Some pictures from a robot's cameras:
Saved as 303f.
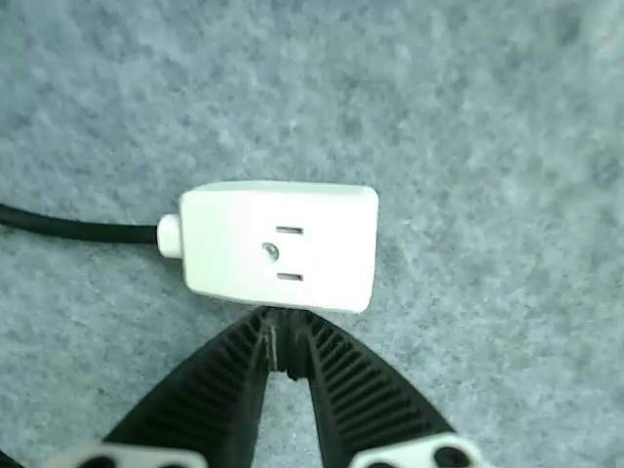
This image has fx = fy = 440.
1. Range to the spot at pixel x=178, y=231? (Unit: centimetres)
That's 11.5 centimeters.
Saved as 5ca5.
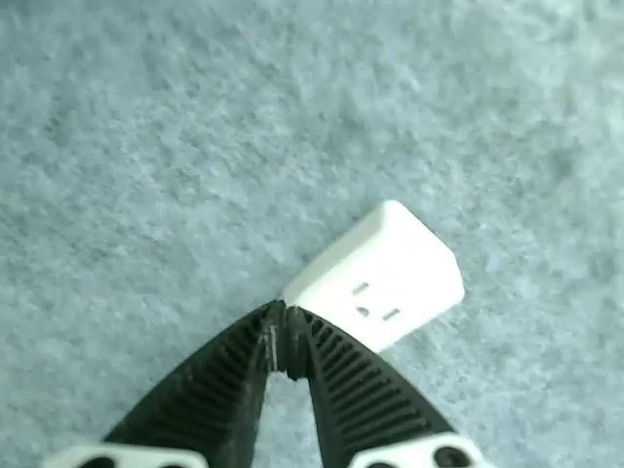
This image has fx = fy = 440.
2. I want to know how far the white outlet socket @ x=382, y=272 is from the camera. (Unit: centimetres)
It's about 12.3 centimeters away.
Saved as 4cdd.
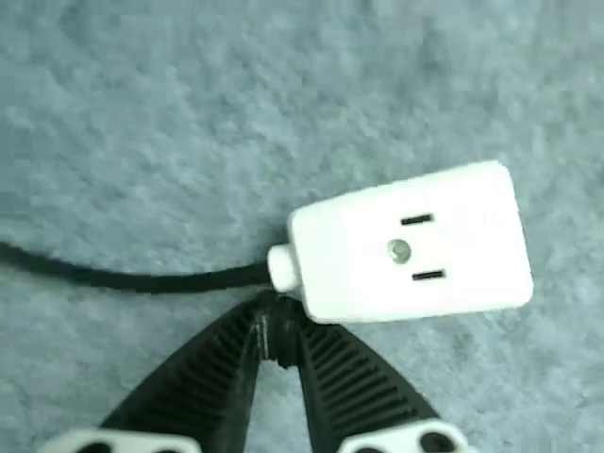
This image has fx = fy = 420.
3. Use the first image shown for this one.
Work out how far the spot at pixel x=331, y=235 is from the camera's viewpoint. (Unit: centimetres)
9.8 centimeters.
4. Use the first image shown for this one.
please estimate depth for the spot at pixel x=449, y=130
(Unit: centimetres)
11.3 centimeters from the camera.
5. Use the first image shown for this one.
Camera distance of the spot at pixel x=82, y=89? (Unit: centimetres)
That's 11.0 centimeters.
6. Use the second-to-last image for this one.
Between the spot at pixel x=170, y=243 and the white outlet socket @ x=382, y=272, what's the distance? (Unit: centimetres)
Looks like 6.4 centimeters.
